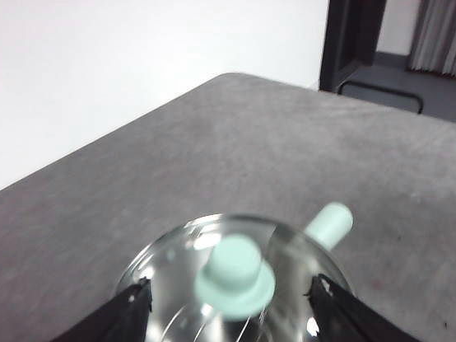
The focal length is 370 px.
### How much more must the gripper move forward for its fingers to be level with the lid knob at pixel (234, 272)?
Still 7.8 centimetres.

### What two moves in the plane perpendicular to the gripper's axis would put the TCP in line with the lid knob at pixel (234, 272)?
Go 0.1 centimetres right and 4.7 centimetres down.

